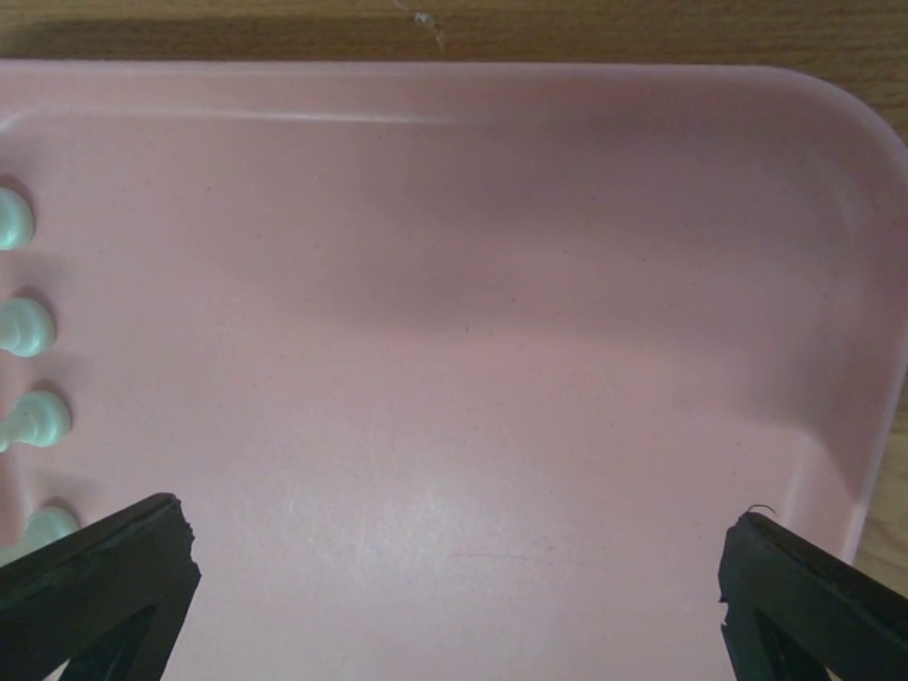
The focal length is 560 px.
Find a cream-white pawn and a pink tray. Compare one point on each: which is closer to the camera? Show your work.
Cream-white pawn: pixel (39, 419), depth: about 14.9 cm
Pink tray: pixel (461, 344), depth: about 12.6 cm
Compare the depths: 12.6 < 14.9
Closer to the camera: pink tray
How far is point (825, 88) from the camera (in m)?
0.09
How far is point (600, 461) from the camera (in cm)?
12.6
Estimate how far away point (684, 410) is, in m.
0.12
